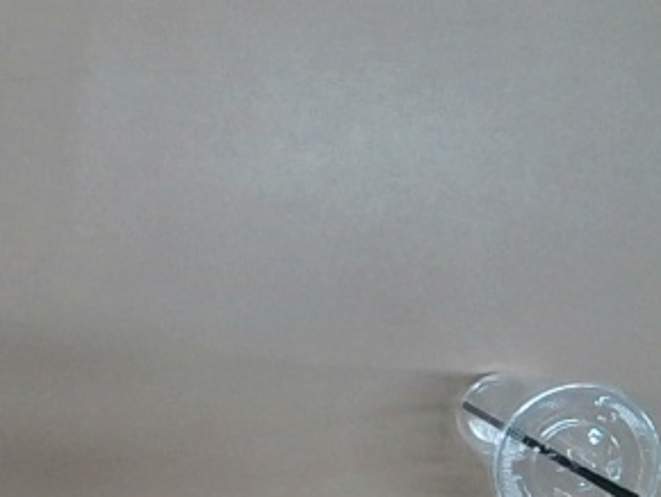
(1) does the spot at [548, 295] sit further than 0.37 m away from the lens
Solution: Yes
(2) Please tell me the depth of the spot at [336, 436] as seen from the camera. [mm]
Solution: Around 655 mm.
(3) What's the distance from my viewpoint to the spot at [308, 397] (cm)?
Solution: The camera is 65.1 cm from the spot at [308, 397].
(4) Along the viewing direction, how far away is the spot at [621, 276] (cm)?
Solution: Roughly 68.1 cm.
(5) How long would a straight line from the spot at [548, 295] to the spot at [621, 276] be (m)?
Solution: That's roughly 0.054 m.
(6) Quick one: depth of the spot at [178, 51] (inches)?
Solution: Depth: 24.7 in.
